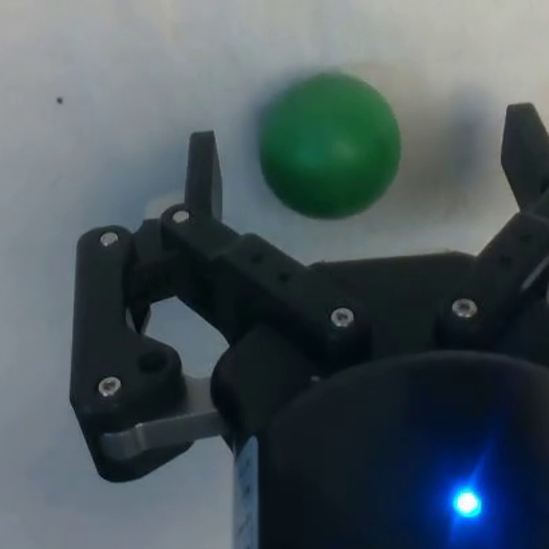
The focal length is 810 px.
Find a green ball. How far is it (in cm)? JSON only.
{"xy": [330, 134], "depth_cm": 22.9}
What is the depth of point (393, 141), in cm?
23.8
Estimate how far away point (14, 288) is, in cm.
31.7
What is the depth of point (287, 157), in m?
0.23
